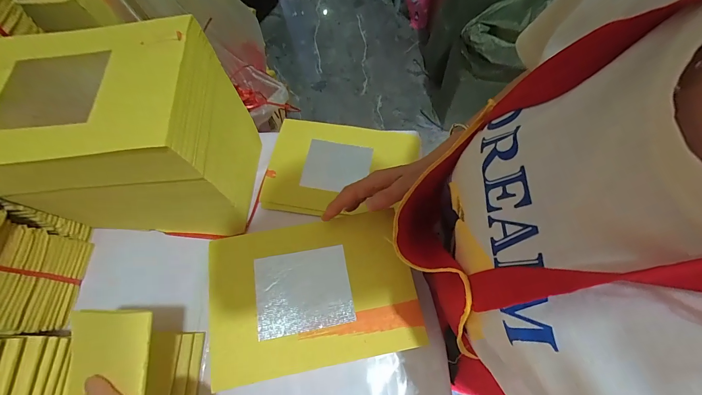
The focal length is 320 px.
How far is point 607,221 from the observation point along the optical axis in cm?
16.2

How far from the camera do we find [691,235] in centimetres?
13.1

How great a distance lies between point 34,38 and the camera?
0.33 metres

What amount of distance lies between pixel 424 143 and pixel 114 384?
5.253 feet

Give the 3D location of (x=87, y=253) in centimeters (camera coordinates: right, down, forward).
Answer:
(-38.0, 8.1, 45.9)

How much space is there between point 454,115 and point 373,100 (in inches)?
18.51

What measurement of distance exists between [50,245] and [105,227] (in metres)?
0.07

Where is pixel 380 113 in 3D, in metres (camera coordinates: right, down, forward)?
(0.163, -0.455, 1.730)

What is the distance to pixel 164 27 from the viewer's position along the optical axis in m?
0.32

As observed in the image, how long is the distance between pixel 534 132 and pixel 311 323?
281mm

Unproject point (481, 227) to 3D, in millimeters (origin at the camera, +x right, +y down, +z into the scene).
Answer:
(90, 21, 218)

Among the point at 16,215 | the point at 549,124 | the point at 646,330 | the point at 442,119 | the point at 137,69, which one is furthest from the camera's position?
the point at 442,119

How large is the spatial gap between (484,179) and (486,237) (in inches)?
1.61

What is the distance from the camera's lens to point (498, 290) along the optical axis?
0.19 m

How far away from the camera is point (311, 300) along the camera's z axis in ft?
1.18

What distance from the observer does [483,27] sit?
3.910 feet

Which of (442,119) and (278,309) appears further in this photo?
(442,119)

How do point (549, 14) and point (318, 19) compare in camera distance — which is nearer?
point (549, 14)

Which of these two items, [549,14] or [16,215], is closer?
[549,14]

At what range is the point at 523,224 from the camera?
7.76 inches

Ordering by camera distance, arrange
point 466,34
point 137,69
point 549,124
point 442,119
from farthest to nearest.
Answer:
point 442,119 > point 466,34 > point 137,69 > point 549,124

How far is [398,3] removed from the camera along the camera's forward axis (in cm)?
191.6

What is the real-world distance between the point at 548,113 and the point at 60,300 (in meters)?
0.58
